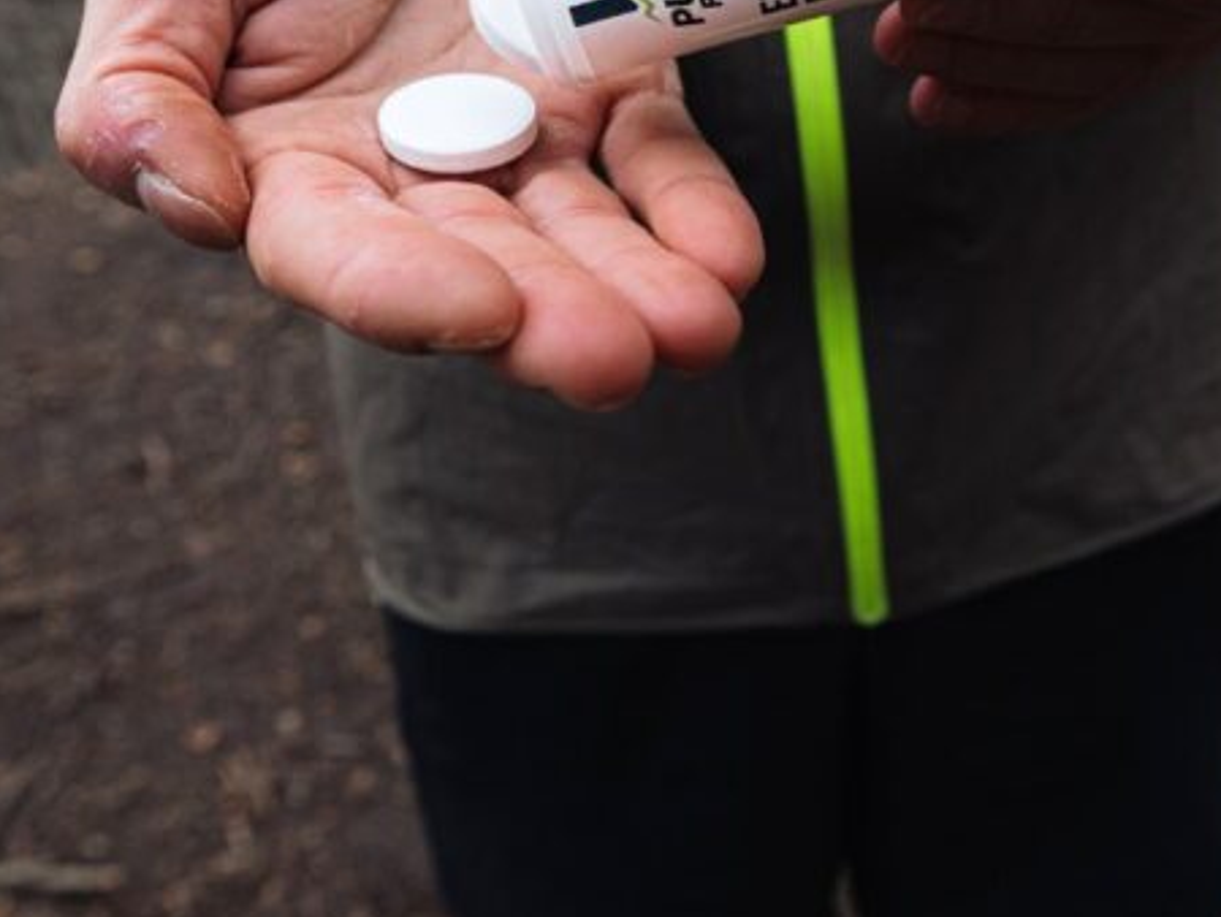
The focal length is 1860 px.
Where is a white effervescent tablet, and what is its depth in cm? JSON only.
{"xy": [457, 123], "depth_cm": 28.3}
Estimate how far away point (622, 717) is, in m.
0.359
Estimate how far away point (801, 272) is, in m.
0.316
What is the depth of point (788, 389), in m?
0.325
